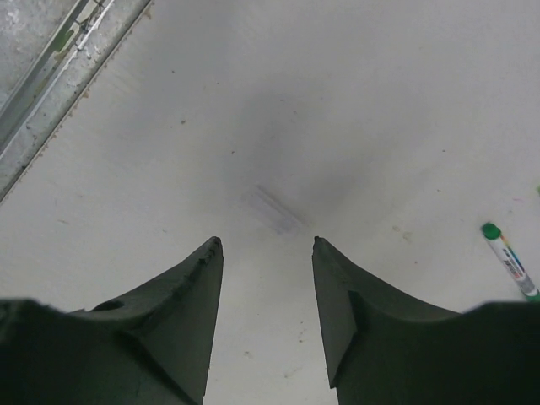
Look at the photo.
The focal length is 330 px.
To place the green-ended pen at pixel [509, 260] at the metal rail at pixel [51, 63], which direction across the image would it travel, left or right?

Left.

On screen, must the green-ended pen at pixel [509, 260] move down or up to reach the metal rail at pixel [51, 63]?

Up.

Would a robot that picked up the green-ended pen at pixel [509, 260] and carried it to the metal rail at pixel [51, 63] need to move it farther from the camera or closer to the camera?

Closer.

